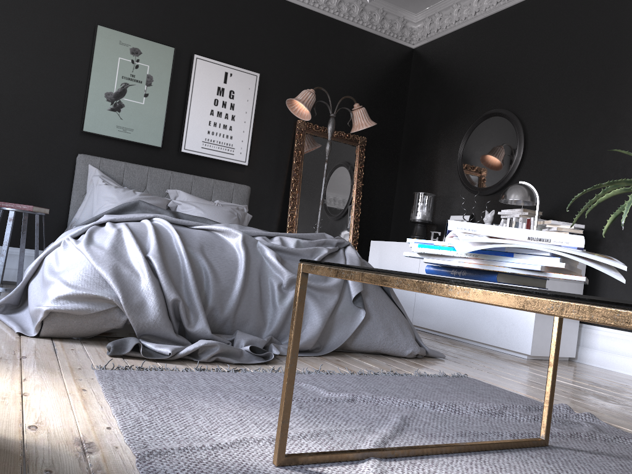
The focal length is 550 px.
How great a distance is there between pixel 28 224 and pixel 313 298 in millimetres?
3288

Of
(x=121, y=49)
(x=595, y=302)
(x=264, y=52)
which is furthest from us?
(x=264, y=52)

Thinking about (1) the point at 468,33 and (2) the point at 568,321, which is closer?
(2) the point at 568,321

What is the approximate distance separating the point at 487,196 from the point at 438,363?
276cm

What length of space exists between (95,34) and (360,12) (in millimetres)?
3161

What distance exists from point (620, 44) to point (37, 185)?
17.7 ft

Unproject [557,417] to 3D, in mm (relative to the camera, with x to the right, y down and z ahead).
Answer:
(1080, 758, 2446)

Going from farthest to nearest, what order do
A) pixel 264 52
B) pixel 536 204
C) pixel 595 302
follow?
pixel 264 52 > pixel 536 204 > pixel 595 302

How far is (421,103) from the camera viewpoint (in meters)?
6.97

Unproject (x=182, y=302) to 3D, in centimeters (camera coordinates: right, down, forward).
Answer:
(-70, 29, 288)

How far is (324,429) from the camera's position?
71.4 inches

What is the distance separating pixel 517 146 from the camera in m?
5.47

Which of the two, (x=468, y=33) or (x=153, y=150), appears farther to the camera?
(x=468, y=33)

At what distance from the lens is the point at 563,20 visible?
5226 mm

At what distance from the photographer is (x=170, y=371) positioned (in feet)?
7.83

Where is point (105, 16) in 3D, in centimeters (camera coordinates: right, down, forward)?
(-209, -230, 543)

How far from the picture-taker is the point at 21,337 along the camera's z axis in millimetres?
2709

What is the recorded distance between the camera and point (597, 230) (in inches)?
183

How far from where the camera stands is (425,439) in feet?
6.15

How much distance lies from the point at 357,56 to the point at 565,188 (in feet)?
10.4

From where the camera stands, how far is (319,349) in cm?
339

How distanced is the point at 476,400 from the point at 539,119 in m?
3.66
